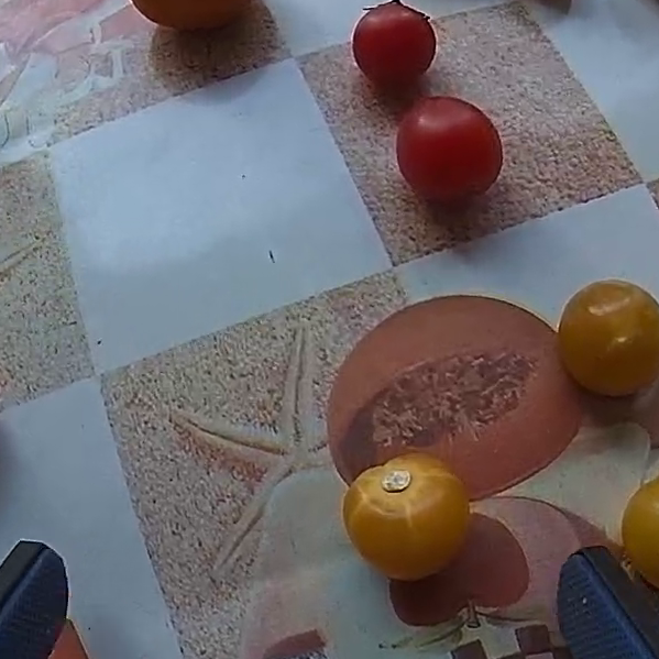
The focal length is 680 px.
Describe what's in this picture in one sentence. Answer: Several small round red and yellow-orange fruits, which look like tomatoes, sit on a checkered tablecloth printed with a starfish and other pictures, with two dark gripper fingers at the bottom corners.
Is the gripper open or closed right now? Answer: The gripper is open.
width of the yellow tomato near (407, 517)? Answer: Around 2.1 cm
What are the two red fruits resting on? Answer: They are on a sandy-textured square of the printed tablecloth.
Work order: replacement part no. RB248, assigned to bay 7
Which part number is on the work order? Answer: The part number is RB248.
